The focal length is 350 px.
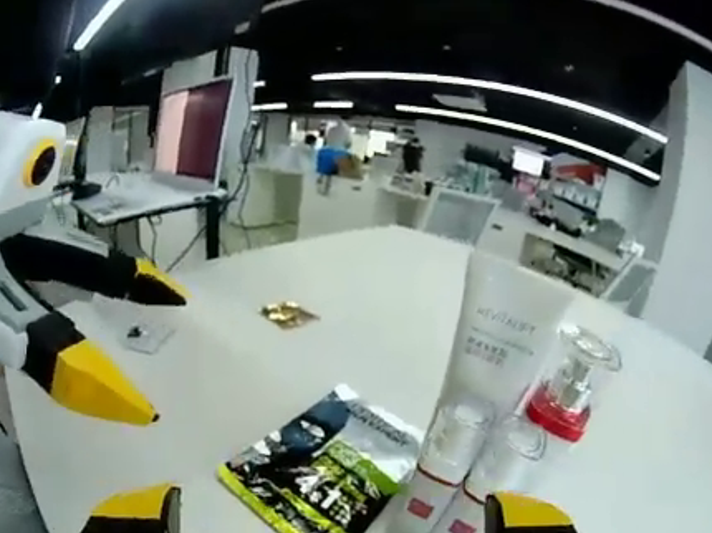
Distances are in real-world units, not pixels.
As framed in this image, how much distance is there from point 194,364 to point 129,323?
0.477 feet

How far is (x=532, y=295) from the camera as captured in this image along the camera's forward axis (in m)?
0.160

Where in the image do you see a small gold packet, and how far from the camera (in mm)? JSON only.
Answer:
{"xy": [288, 315], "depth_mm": 478}

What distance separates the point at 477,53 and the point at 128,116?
15.331 ft

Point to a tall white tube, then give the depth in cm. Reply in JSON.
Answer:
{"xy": [500, 335], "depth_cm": 17.0}

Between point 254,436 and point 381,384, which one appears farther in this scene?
point 381,384

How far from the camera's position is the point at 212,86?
61.4cm

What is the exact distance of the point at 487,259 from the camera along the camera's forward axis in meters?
0.173

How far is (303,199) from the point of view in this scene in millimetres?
3110

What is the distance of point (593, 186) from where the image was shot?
4467mm

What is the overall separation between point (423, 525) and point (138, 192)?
77.7cm

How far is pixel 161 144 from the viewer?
767 mm

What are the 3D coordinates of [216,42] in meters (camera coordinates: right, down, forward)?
(-0.249, -0.449, 0.535)

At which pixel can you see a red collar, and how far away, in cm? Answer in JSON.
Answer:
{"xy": [558, 417], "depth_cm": 14.7}

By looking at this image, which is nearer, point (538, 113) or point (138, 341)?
point (138, 341)

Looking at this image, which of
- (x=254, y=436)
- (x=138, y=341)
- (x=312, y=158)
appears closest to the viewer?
(x=254, y=436)

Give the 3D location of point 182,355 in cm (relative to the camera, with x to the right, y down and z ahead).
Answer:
(-19.6, 9.5, 35.3)

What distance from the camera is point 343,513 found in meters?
0.198

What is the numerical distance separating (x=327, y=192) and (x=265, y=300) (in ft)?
8.265

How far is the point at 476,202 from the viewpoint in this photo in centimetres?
185.6
